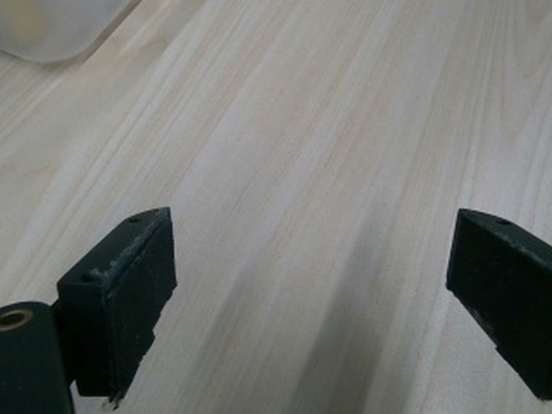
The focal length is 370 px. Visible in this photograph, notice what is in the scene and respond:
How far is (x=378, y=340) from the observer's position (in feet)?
0.41

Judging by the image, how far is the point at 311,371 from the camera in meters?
0.12

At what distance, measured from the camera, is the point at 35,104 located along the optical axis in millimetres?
163

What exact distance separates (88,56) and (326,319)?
16.0 centimetres

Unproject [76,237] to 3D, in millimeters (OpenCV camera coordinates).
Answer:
(-74, 11, 138)

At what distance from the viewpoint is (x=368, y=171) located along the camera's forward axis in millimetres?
152

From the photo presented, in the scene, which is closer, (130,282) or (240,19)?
(130,282)

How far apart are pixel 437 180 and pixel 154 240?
11.7 centimetres

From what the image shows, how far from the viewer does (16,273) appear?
13.2cm

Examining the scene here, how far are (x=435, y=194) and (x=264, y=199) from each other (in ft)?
0.22

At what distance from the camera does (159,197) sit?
0.14 metres

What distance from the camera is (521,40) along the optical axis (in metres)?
0.19

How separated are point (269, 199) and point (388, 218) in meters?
0.05

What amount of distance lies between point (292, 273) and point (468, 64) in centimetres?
13.5

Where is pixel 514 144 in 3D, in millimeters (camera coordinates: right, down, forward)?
(103, -27, 159)

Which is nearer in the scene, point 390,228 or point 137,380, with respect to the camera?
point 137,380

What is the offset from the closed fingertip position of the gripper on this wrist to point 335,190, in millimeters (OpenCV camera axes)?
(12, -13, 36)

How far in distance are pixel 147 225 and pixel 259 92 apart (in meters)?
0.10

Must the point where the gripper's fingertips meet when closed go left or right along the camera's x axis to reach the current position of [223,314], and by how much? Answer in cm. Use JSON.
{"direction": "left", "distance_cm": 2.9}

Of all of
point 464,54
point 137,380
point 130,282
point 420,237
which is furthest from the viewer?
point 464,54

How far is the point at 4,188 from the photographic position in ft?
0.48

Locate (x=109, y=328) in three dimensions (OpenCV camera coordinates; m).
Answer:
(-0.029, 0.021, 0.064)

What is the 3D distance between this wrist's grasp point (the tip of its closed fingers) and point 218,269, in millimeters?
41

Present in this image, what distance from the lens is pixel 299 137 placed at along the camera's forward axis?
0.16 m

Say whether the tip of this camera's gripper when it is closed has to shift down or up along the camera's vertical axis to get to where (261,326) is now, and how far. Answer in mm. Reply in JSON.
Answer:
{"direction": "down", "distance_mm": 34}

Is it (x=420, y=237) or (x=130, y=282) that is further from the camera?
(x=420, y=237)

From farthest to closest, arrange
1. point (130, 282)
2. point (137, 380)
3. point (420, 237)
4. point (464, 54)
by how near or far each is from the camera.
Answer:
1. point (464, 54)
2. point (420, 237)
3. point (137, 380)
4. point (130, 282)
